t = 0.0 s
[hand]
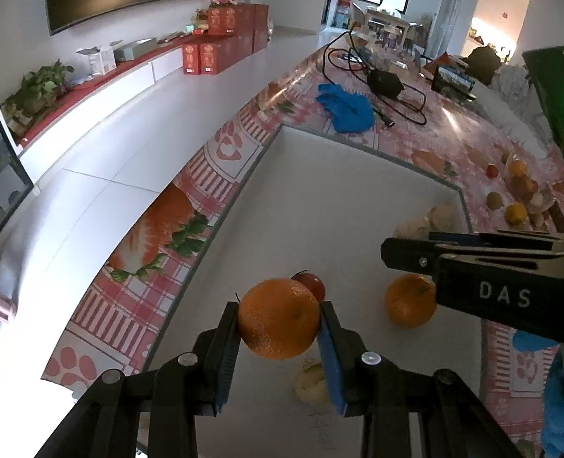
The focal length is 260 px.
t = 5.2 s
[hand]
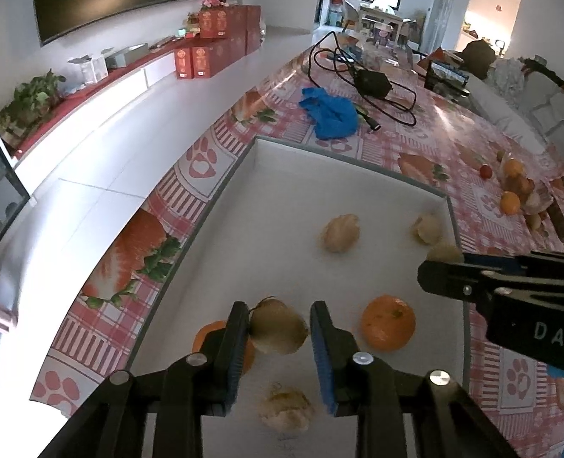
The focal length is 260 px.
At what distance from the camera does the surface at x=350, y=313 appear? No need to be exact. From where the picture was taken, the surface at x=350, y=313 is about 18 cm away.
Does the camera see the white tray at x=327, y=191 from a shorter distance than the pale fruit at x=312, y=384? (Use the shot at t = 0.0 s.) No.
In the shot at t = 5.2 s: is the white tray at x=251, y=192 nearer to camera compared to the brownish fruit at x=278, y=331 No.
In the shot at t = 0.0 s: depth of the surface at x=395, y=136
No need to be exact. From where the picture was taken, the surface at x=395, y=136 is about 34 cm away.
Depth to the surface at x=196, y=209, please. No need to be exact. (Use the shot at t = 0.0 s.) Looking through the camera, the surface at x=196, y=209 is about 20 cm away.
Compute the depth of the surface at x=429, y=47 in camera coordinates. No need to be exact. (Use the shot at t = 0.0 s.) Relative to the camera, the surface at x=429, y=47 sits at a depth of 379 cm.
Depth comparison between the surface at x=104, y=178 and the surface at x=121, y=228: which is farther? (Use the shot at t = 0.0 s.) Between the surface at x=104, y=178 and the surface at x=121, y=228, the greater distance from the camera belongs to the surface at x=104, y=178.
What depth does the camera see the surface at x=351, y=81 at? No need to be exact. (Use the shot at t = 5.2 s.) The camera sees the surface at x=351, y=81 at a depth of 48 cm.
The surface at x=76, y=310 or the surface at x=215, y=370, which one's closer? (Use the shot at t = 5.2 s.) Weighing the surface at x=215, y=370 against the surface at x=76, y=310 for camera distance, the nearer is the surface at x=215, y=370.
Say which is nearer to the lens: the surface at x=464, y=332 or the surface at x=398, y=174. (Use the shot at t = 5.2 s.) Between the surface at x=464, y=332 and the surface at x=398, y=174, the one closer to the camera is the surface at x=464, y=332.
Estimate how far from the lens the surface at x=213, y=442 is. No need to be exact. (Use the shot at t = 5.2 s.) The surface at x=213, y=442 has a depth from the camera of 11 cm.
